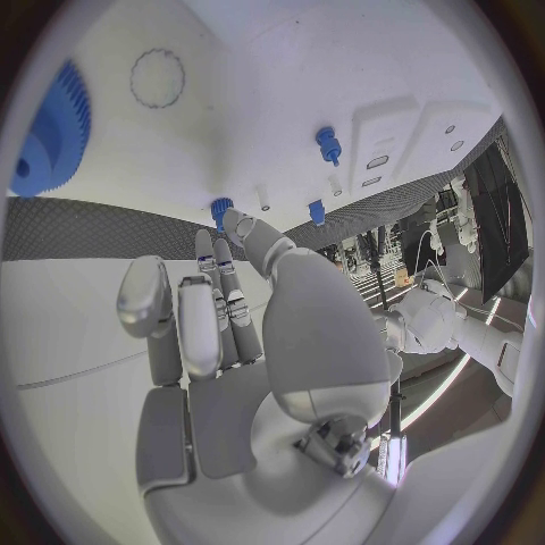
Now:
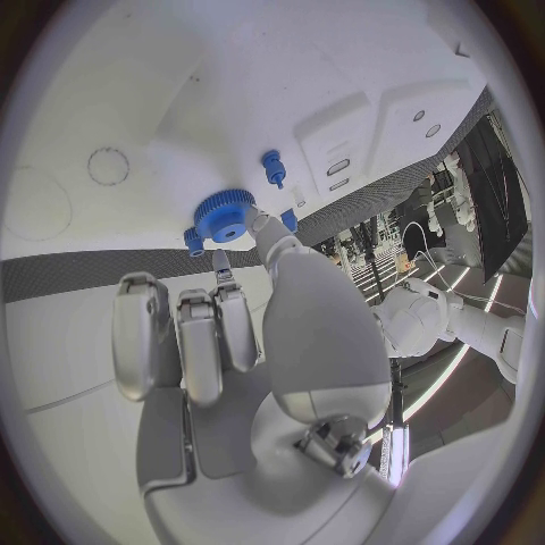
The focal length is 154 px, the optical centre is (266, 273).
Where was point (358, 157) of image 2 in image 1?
[394, 157]
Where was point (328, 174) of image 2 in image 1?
[367, 167]
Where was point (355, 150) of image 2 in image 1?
[395, 149]
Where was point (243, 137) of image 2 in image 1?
[311, 103]
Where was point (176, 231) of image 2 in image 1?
[203, 199]
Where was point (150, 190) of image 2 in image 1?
[194, 130]
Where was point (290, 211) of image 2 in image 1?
[318, 202]
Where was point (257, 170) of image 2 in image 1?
[308, 146]
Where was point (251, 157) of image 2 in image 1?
[309, 128]
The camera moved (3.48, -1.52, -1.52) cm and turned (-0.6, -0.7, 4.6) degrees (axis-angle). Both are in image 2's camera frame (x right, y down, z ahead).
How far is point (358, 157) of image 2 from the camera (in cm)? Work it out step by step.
In image 1: (394, 157)
Lens distortion: too large to triangulate
Depth ≈ 12.0 cm
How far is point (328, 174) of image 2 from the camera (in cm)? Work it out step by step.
In image 1: (367, 167)
Lens distortion: too large to triangulate
Depth ≈ 13.6 cm
